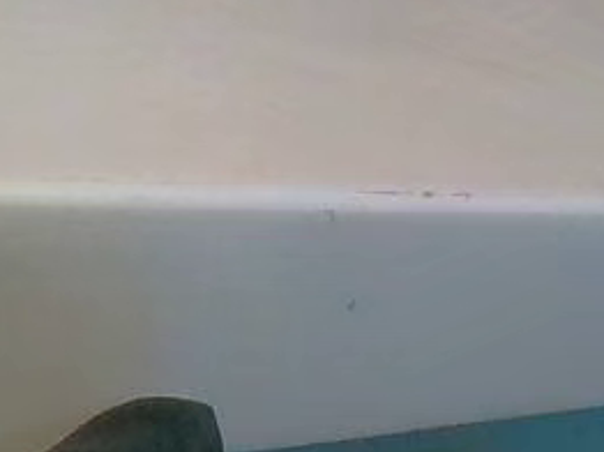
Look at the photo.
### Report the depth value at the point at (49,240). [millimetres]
96 millimetres

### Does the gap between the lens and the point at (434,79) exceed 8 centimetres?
yes

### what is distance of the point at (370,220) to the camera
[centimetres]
11.3 centimetres

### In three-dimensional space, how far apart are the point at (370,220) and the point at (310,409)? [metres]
0.027 metres

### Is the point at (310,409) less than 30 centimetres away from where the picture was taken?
yes

